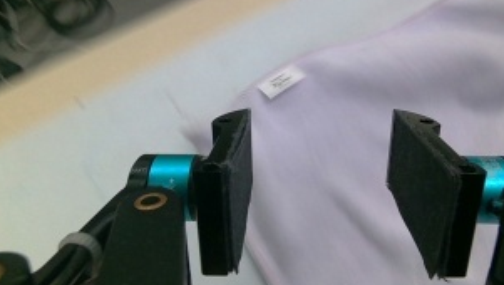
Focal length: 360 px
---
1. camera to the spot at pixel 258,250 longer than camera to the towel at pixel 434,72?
no
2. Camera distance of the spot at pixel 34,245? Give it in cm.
Its depth is about 23 centimetres.
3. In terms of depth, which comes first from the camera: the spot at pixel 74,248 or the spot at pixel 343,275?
The nearer one is the spot at pixel 74,248.
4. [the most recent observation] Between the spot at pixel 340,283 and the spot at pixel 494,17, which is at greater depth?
My answer is the spot at pixel 494,17.
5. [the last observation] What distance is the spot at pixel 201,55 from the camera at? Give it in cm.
The depth is 29 centimetres.
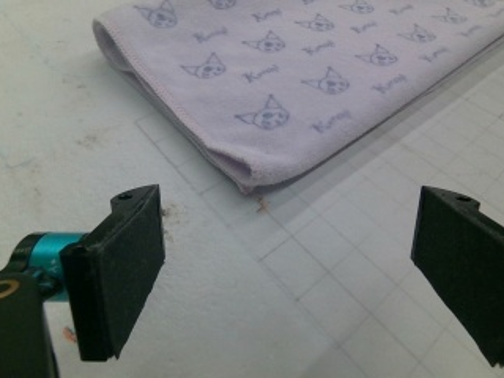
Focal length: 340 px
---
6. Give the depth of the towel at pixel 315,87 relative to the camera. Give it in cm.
About 22 centimetres from the camera.
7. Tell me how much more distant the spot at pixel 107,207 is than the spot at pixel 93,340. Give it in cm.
Around 10 centimetres, I think.
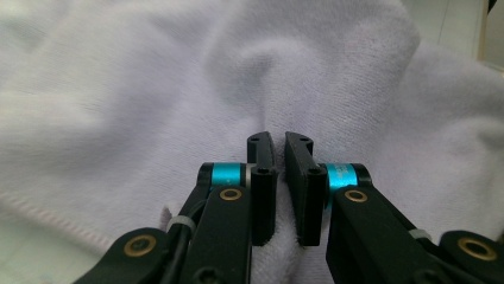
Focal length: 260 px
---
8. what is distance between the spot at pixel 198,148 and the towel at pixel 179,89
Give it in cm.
approx 4 centimetres
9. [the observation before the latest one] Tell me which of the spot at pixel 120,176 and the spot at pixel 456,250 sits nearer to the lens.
The spot at pixel 456,250 is the nearer one.
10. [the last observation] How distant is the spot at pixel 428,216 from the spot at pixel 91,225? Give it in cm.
13 centimetres
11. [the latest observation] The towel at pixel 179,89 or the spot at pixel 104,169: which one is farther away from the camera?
The towel at pixel 179,89, by depth.
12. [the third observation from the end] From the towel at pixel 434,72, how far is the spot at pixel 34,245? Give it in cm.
~29 centimetres
